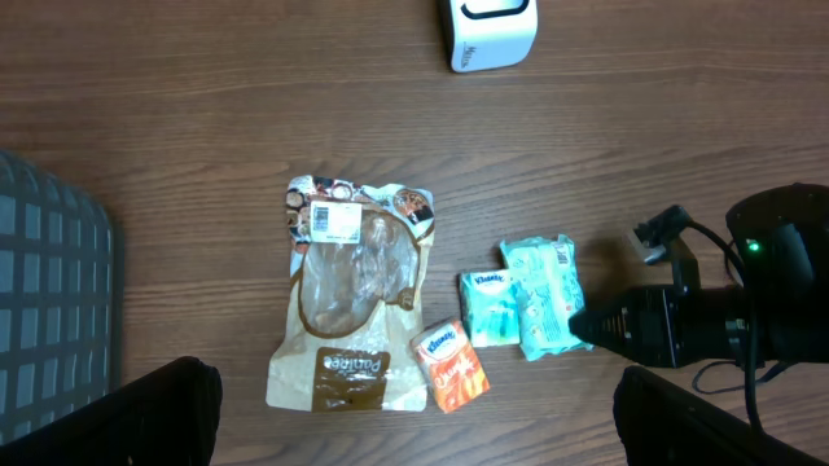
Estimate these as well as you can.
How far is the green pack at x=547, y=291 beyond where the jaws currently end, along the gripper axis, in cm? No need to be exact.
28 centimetres
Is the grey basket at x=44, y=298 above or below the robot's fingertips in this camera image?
above
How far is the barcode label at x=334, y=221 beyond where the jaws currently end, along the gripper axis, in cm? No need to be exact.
30 centimetres
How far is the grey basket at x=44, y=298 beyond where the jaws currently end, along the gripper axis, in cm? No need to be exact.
17 centimetres
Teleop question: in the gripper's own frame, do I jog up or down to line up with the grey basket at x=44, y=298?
down
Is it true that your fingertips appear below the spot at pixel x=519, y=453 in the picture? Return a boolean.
false
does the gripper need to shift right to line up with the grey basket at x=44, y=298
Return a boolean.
false
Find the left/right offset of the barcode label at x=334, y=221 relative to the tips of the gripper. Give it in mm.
80 millimetres to the left
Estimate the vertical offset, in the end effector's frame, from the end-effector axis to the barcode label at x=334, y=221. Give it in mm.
97 millimetres down
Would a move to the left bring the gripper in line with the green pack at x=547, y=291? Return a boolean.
false
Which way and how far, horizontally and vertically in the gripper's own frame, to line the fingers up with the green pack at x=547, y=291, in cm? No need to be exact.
13 centimetres to the right / 17 centimetres down
